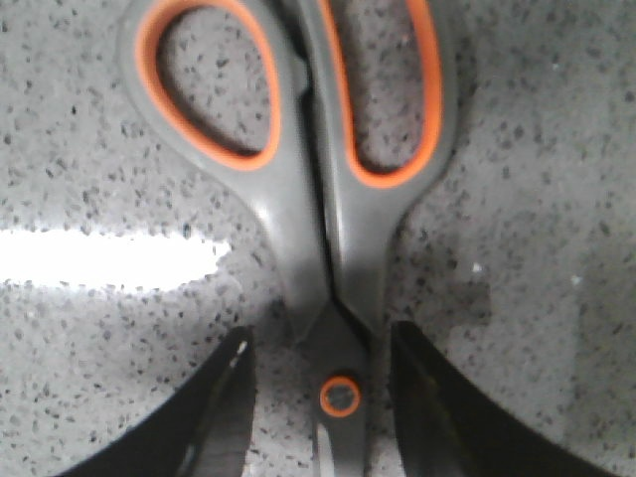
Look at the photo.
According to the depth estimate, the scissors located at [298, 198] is 120 mm from the camera.
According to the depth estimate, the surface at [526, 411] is 140 mm from the camera.
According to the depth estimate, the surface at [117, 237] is 129 mm from the camera.
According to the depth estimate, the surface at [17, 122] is 125 mm from the camera.
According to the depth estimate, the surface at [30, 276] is 129 mm from the camera.
